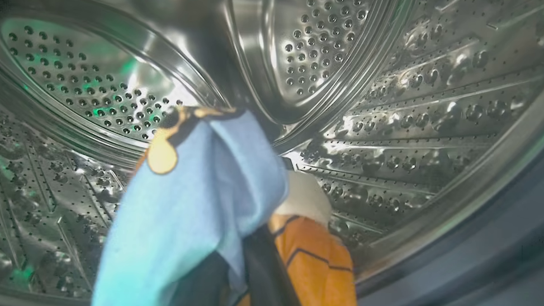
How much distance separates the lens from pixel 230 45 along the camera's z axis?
0.279 meters

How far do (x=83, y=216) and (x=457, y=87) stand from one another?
32.8 cm

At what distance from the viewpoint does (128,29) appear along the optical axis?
257 millimetres

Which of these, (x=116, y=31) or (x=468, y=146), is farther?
(x=116, y=31)

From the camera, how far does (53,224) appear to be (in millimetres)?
217

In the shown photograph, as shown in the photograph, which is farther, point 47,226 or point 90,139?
point 90,139

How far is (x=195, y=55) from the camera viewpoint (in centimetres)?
28.5

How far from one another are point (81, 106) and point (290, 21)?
0.786 feet

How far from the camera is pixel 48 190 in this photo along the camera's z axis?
23.2 centimetres

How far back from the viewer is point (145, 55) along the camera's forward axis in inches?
10.97

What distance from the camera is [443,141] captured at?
0.689 ft

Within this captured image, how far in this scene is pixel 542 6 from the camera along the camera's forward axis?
154 mm

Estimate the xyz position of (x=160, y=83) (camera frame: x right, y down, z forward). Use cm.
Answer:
(-12.5, -7.7, 29.6)

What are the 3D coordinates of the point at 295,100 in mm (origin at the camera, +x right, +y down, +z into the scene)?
(25, -58, 315)

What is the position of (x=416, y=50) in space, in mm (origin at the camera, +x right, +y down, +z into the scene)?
(120, -86, 242)

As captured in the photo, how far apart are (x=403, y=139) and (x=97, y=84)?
30.2cm

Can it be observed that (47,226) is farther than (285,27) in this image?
No

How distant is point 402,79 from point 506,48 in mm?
81

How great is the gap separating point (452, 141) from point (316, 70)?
5.83 inches

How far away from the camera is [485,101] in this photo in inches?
7.40

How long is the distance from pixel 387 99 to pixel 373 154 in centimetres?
5.4
